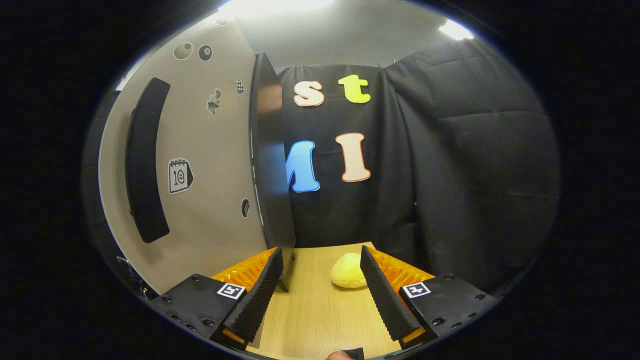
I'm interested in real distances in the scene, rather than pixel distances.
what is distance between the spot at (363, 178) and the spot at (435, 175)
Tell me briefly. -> Around 414 mm.
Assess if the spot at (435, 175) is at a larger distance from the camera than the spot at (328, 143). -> Nope.
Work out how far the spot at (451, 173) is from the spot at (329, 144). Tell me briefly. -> About 692 mm, straight-line.
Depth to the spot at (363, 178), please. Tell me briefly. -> Maybe 917 mm.
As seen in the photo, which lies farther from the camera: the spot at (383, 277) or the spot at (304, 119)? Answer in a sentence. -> The farther one is the spot at (304, 119).
